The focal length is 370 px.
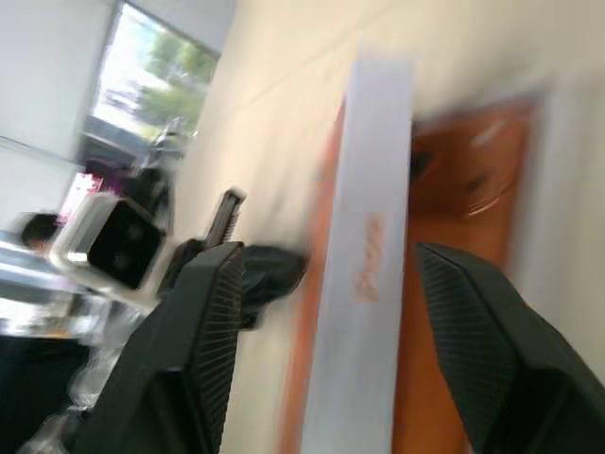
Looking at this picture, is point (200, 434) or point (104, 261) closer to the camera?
point (200, 434)

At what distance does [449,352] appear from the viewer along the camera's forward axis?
79 mm

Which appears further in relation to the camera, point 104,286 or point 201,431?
point 104,286

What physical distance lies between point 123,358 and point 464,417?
6.5cm

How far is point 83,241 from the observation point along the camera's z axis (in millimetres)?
193

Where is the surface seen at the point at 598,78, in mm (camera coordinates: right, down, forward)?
(108, -53, 132)

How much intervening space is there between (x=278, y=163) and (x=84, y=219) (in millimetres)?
183

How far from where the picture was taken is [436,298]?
0.290ft

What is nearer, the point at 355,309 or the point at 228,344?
the point at 228,344

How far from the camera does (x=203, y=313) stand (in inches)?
2.53

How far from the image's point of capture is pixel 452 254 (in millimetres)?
82

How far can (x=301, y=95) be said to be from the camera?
351 mm

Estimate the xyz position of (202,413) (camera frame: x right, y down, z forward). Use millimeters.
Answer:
(-15, 31, 61)

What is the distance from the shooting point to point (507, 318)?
63 millimetres

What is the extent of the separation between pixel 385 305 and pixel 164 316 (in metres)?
0.069

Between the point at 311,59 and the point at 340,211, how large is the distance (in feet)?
0.933

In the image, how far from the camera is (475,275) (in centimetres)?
7.2

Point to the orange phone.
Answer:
(463,181)
